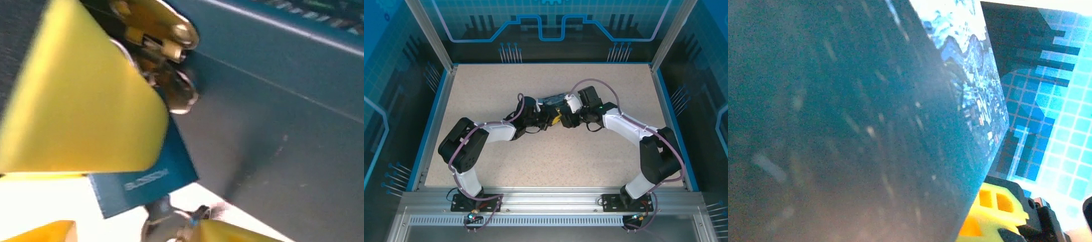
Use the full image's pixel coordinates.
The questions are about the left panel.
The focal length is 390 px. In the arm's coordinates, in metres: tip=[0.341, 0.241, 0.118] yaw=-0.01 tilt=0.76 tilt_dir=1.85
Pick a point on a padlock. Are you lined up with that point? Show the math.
Padlock: at (144, 177)
Going straight down, the gripper lands at: (136, 239)
Error right in the picture ~ 0.005 m
Error up in the picture ~ 0.014 m
Picture right, in the arm's axes = (cos(yaw), sin(yaw)) = (cos(-0.01), sin(-0.01)) = (1.000, -0.010)
Picture up, in the arm's axes = (-sin(yaw), cos(yaw)) = (0.010, 1.000)
Move = error right * picture right + error up * picture up = 0.005 * (1.000, -0.010) + 0.014 * (0.010, 1.000) = (0.005, 0.014) m
Target = tip + move = (0.341, 0.241) + (0.005, 0.014) = (0.346, 0.255) m
Length of the move = sqrt(0.005**2 + 0.014**2) = 0.015 m
Lined up (within 0.02 m)? 0.015 < 0.02, so yes
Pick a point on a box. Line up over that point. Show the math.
Box: at (328, 50)
Going straight down, the gripper lands at: (136, 239)
Error right in the picture ~ 0.042 m
Error up in the picture ~ 0.033 m
Picture right, in the arm's axes = (cos(yaw), sin(yaw)) = (cos(-0.01), sin(-0.01)) = (1.000, -0.010)
Picture up, in the arm's axes = (-sin(yaw), cos(yaw)) = (0.010, 1.000)
Move = error right * picture right + error up * picture up = 0.042 * (1.000, -0.010) + 0.033 * (0.010, 1.000) = (0.042, 0.033) m
Target = tip + move = (0.341, 0.241) + (0.042, 0.033) = (0.383, 0.274) m
Length of the move = sqrt(0.042**2 + 0.033**2) = 0.053 m
Already lined up (within 0.02 m)? 0.053 >= 0.02, so no
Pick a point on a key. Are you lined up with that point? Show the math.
Key: at (168, 239)
Going straight down, the gripper lands at: (136, 239)
Error right in the picture ~ 0.008 m
Error up in the picture ~ 0.000 m
Picture right, in the arm's axes = (cos(yaw), sin(yaw)) = (cos(-0.01), sin(-0.01)) = (1.000, -0.010)
Picture up, in the arm's axes = (-sin(yaw), cos(yaw)) = (0.010, 1.000)
Move = error right * picture right + error up * picture up = 0.008 * (1.000, -0.010) + 0.000 * (0.010, 1.000) = (0.008, 0.000) m
Target = tip + move = (0.341, 0.241) + (0.008, 0.000) = (0.349, 0.241) m
Length of the move = sqrt(0.008**2 + 0.000**2) = 0.008 m
Lined up (within 0.02 m)? 0.008 < 0.02, so yes
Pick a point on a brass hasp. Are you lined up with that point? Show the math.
Brass hasp: at (153, 30)
Going straight down, the gripper lands at: (136, 239)
Error right in the picture ~ 0.010 m
Error up in the picture ~ 0.046 m
Picture right, in the arm's axes = (cos(yaw), sin(yaw)) = (cos(-0.01), sin(-0.01)) = (1.000, -0.010)
Picture up, in the arm's axes = (-sin(yaw), cos(yaw)) = (0.010, 1.000)
Move = error right * picture right + error up * picture up = 0.010 * (1.000, -0.010) + 0.046 * (0.010, 1.000) = (0.010, 0.046) m
Target = tip + move = (0.341, 0.241) + (0.010, 0.046) = (0.351, 0.287) m
Length of the move = sqrt(0.010**2 + 0.046**2) = 0.047 m
Lined up (within 0.02 m)? 0.047 >= 0.02, so no
